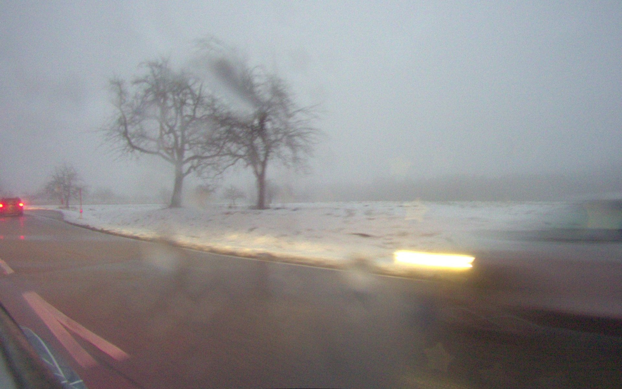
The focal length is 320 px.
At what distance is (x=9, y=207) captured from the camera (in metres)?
30.1

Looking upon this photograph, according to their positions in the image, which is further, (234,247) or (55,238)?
(55,238)

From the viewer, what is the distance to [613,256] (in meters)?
2.83

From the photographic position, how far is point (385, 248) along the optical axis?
936 cm

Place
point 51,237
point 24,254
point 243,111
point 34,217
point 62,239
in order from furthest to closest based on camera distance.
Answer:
point 34,217 → point 51,237 → point 62,239 → point 24,254 → point 243,111

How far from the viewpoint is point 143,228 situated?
61.7 ft

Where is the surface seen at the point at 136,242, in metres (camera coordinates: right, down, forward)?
(-6.44, 1.81, 12.26)

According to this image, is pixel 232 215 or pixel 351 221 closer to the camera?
pixel 351 221

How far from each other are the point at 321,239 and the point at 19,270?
7820 millimetres

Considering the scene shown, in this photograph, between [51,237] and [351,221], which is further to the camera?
[51,237]

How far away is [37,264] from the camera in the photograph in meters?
8.09

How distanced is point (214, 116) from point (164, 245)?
10144mm

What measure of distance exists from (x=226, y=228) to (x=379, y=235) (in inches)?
289

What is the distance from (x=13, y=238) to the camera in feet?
46.7

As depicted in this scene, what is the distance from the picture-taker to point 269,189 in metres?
18.6

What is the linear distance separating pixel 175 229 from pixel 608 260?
55.9ft

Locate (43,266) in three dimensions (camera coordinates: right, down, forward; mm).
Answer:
(-6173, 1681, 7606)

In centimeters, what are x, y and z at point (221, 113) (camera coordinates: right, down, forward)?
(-64, -58, 244)

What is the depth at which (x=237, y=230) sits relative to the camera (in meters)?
13.8

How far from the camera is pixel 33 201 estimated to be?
2.19 m

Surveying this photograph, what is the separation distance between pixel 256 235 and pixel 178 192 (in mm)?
11211

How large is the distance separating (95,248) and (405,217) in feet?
33.5

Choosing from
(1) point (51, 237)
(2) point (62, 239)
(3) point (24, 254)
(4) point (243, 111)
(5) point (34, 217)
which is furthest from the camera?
(5) point (34, 217)
